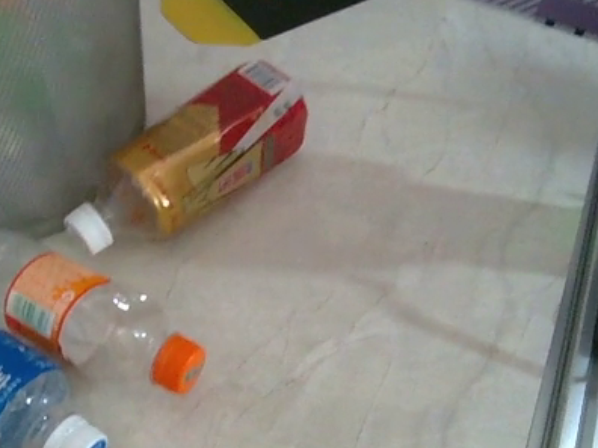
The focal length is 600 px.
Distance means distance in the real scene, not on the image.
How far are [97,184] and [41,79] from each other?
0.330 ft

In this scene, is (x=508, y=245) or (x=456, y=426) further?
(x=508, y=245)

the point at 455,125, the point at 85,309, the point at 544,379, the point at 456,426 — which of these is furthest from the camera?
the point at 455,125

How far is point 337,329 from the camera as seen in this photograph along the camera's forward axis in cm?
38.6

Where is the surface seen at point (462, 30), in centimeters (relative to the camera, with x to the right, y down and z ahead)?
(15.4, -18.2, 59.1)

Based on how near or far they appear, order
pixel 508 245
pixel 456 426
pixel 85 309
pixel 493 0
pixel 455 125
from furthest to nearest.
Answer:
pixel 493 0 > pixel 455 125 > pixel 508 245 > pixel 456 426 > pixel 85 309

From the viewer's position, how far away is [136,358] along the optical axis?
0.32 m

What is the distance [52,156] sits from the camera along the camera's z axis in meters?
0.36

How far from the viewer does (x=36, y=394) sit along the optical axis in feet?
0.95

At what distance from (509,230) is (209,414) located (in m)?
0.26

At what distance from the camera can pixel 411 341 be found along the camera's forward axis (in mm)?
387

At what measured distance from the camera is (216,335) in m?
0.37

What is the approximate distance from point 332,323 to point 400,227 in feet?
0.32

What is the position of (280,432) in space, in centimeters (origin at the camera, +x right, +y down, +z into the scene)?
(-1.1, 12.3, 34.2)

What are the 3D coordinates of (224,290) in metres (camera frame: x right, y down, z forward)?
(-0.051, 0.045, 0.395)

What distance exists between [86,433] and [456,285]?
0.26 meters

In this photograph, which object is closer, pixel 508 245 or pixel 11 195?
pixel 11 195

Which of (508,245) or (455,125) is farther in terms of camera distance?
(455,125)

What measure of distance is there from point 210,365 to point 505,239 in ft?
0.77

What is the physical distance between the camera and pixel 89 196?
41.0cm

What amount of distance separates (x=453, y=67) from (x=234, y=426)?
381mm

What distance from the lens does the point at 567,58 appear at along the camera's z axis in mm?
582

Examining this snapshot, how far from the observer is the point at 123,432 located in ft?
1.08
